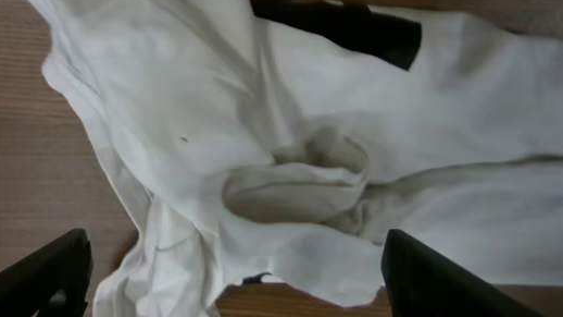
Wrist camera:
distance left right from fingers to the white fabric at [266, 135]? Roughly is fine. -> From here, 1cm right.
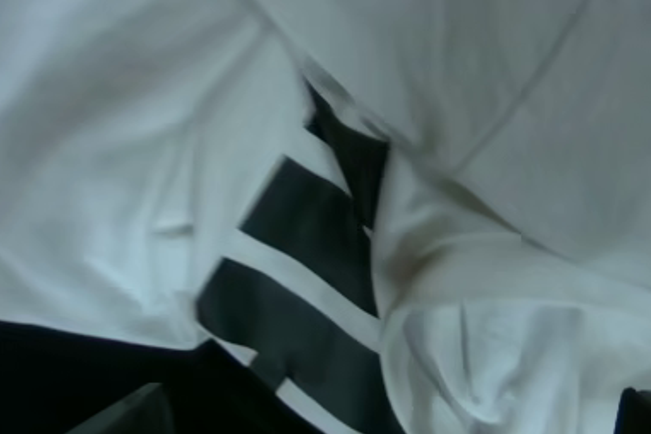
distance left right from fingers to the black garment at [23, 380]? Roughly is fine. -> From here, 11cm left.
